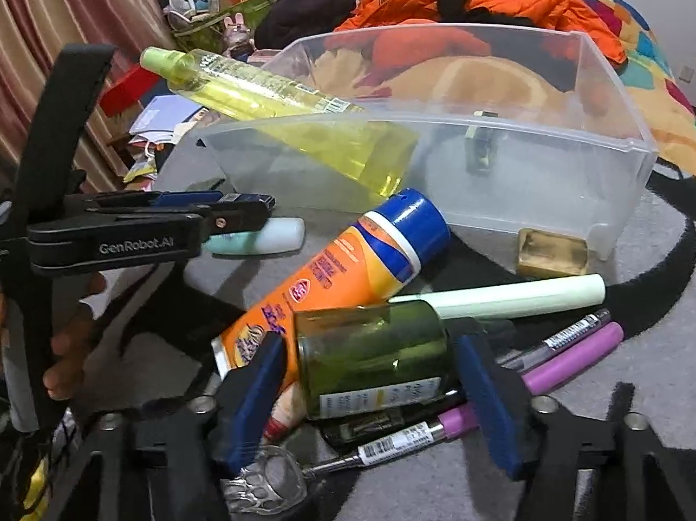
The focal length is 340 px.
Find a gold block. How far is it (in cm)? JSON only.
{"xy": [552, 252], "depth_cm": 15.1}
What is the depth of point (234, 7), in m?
1.22
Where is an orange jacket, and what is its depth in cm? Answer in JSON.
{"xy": [483, 0], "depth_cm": 49.6}
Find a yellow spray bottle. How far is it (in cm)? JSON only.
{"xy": [245, 86], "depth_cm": 17.6}
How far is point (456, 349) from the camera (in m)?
0.11
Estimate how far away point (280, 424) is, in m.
0.13
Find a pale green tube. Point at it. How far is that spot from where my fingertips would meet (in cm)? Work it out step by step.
Where the fingertips would meet: pixel (371, 347), depth ≈ 12.9 cm
Pale green tube: pixel (516, 296), depth ≈ 14.0 cm
Forward = object depth − fingertip depth = 14.0 − 12.9 = 1.1 cm
Right of the fingertips ≈ 6.5 cm
Down from the fingertips ≈ -1.8 cm
Total distance = √(forward² + right² + down²) = √(1.1² + 6.5² + (-1.8)²) = 6.8 cm
